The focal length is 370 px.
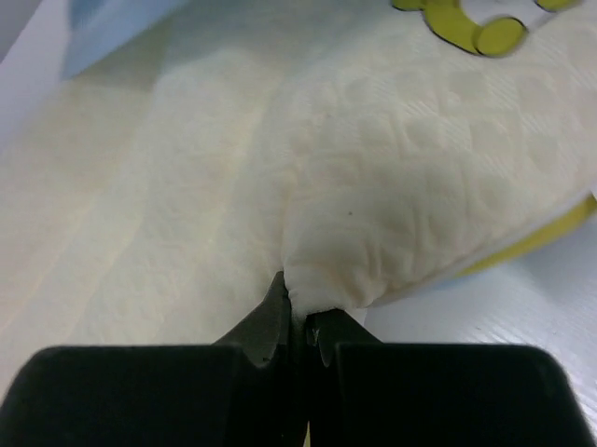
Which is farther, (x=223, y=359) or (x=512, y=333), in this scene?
(x=512, y=333)

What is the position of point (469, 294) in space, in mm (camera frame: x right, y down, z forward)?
(95, 39, 208)

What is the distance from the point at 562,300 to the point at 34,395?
232 mm

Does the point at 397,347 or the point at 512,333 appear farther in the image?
the point at 512,333

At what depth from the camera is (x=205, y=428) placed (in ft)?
0.10

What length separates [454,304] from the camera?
0.686ft

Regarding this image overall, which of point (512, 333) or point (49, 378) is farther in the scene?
point (512, 333)

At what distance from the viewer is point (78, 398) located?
1.22 inches

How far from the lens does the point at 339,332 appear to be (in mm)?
86

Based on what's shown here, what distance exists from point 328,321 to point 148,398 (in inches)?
2.64

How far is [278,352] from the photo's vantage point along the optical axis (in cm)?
7.4

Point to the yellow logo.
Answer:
(466, 23)

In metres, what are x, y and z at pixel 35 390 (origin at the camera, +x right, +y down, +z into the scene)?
(-0.023, 0.014, 0.032)

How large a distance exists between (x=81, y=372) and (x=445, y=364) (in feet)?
0.11

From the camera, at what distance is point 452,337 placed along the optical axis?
0.20m

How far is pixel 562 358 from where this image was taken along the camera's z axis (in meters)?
0.19

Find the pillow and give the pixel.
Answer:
(392, 185)

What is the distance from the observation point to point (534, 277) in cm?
20.1
